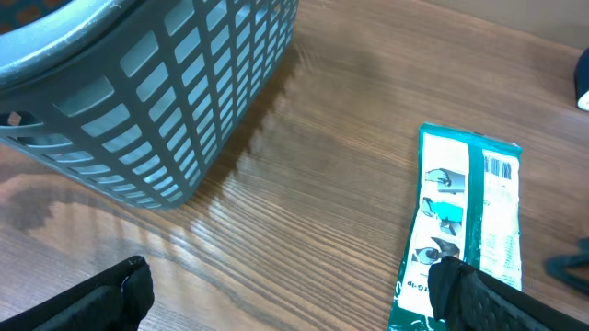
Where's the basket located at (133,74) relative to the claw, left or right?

left

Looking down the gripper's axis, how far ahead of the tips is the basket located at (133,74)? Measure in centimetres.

9.7 cm

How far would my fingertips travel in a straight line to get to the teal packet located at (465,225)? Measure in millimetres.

336 mm

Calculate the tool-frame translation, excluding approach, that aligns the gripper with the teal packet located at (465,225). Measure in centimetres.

right 20.5 cm / down 15.0 cm

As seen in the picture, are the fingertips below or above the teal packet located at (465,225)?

below

